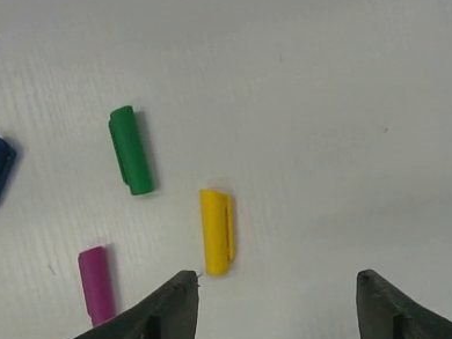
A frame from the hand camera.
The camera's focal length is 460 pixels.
[request] In which direction and by how much should the end effector translate sideways to align with the yellow cap seen at column 217, row 205 in mm?
[reply] Left 29 mm.
[request] how far do the fingers have to go forward to get to the purple cap seen at column 93, row 260
Answer in mm.
[reply] 46 mm.
[request] What is the separation between the fingertips and the green cap seen at column 124, row 127 in mm?
[reply] 117 mm.
[request] Is the target, the purple cap seen at column 93, row 260, left or right of where the fingers are?
[reply] Left.
[request] Along the gripper's pointing direction, would the yellow cap seen at column 217, row 205 lie beyond a 37 mm advance? (yes/no)
[reply] Yes.
